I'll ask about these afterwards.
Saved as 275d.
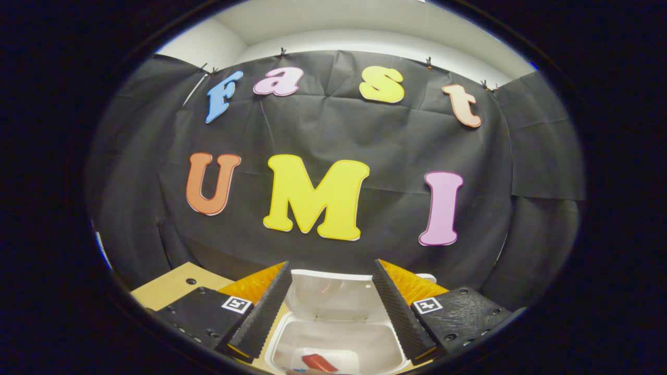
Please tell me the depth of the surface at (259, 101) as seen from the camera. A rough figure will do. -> approximately 563 mm
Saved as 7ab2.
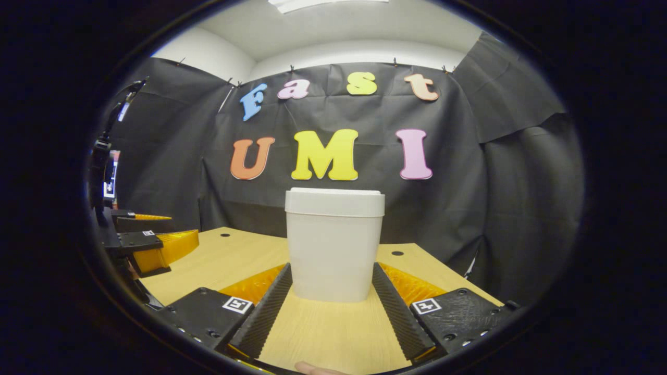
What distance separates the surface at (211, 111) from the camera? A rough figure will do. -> approximately 847 mm
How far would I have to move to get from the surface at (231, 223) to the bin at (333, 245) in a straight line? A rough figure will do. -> approximately 910 mm
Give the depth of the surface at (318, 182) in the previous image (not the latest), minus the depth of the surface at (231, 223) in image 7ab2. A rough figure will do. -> -359 mm
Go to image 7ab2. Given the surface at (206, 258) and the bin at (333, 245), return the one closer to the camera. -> the bin at (333, 245)
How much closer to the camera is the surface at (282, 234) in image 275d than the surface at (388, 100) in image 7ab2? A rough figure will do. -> 237 mm
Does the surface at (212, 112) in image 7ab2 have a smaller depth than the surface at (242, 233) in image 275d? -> no
